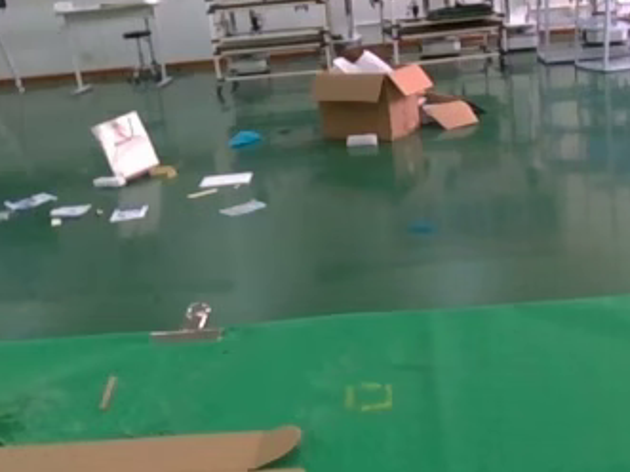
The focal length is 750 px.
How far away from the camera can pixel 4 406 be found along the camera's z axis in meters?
0.709

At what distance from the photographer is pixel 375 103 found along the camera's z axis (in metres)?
4.317

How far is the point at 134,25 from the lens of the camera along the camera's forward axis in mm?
6575

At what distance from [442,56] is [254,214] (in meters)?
3.475

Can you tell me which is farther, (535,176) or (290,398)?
(535,176)

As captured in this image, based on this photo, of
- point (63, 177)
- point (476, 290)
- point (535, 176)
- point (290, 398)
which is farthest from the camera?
point (63, 177)

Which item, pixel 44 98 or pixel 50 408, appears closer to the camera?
pixel 50 408

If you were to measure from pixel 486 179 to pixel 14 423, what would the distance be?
3294 mm

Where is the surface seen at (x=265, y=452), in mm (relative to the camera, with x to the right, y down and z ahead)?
(-36, 163, 584)

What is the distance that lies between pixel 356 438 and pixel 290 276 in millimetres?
2352

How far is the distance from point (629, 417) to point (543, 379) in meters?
0.083

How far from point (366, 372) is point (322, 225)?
271.2cm

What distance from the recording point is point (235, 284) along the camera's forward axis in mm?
2921

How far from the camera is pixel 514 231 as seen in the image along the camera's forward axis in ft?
10.148

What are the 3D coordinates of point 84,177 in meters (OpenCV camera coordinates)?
(-1.318, -0.342, 4.460)

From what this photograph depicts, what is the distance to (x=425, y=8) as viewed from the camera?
626.5cm

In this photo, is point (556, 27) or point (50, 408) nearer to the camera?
point (50, 408)

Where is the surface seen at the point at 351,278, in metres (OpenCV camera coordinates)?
(0.143, 0.160, 2.852)

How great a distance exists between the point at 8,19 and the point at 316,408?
6865 mm

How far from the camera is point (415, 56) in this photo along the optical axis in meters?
6.347

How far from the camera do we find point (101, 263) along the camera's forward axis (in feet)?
10.710

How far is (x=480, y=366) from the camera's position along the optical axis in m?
0.661

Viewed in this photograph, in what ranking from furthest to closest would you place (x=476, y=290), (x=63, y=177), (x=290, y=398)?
1. (x=63, y=177)
2. (x=476, y=290)
3. (x=290, y=398)
